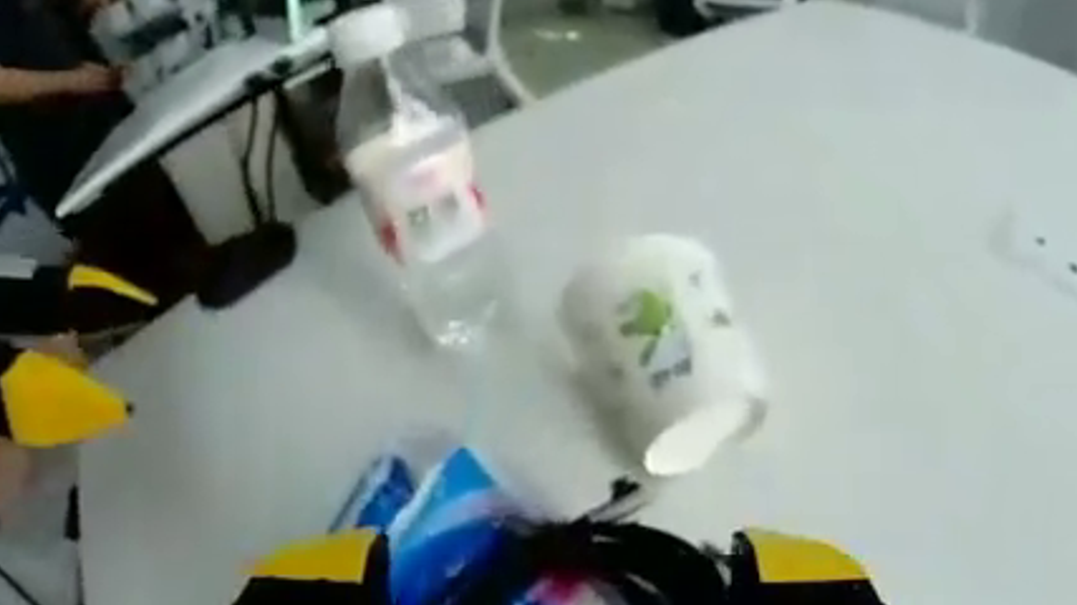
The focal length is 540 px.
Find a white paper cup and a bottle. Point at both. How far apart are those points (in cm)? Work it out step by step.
White paper cup: at (672, 369), depth ≈ 18.2 cm
Bottle: at (402, 129), depth ≈ 21.0 cm
Offset across the image ≈ 14.1 cm
Depth offset = 21.0 - 18.2 = 2.8 cm
Straight-line distance = √(offset across the image² + depth offset²) = √(14.1² + 2.8²) = 14.4 cm
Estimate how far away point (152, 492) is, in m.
0.242
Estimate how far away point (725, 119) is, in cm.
43.1
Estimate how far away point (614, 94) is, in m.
0.515
